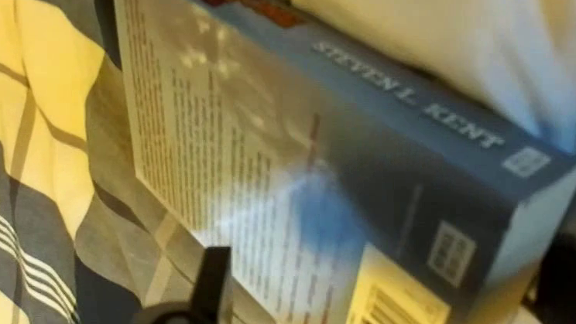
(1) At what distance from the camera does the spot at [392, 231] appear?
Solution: The spot at [392, 231] sits 14.6 centimeters from the camera.
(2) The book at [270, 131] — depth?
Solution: The book at [270, 131] sits 17.6 centimeters from the camera.
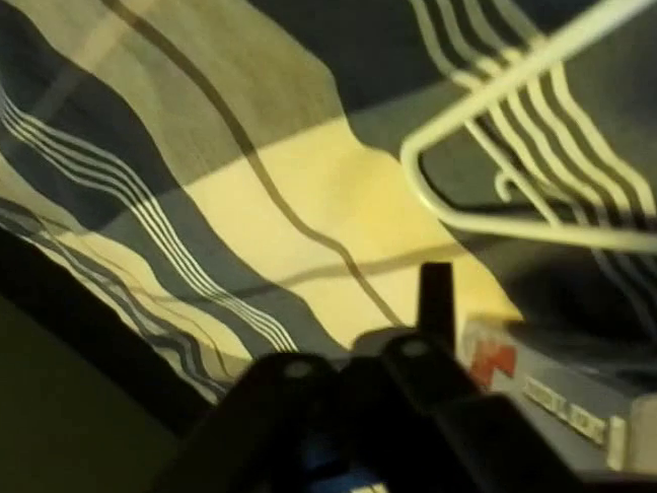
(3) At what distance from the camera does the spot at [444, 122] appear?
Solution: The spot at [444, 122] sits 26.1 centimeters from the camera.
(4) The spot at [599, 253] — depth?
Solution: The spot at [599, 253] sits 26.4 centimeters from the camera.
